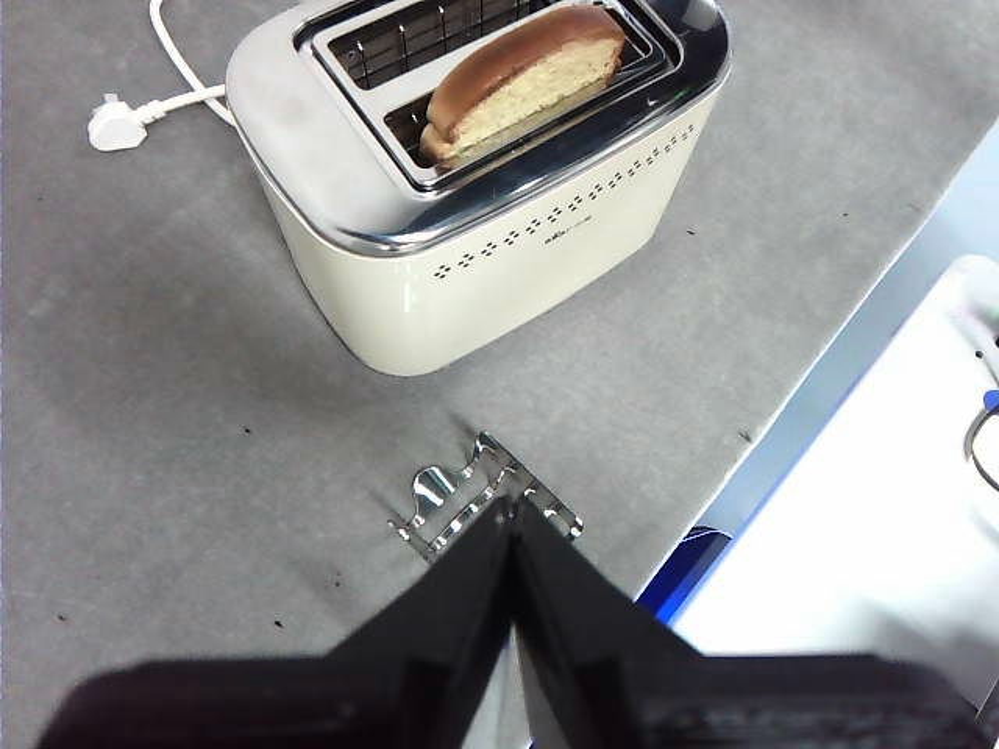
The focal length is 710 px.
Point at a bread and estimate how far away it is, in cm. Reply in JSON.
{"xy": [536, 69], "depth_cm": 30.7}
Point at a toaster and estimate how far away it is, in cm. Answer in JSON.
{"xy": [422, 258], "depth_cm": 32.1}
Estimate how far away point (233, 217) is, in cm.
51.4
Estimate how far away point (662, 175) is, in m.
0.41
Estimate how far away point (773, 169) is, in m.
0.57
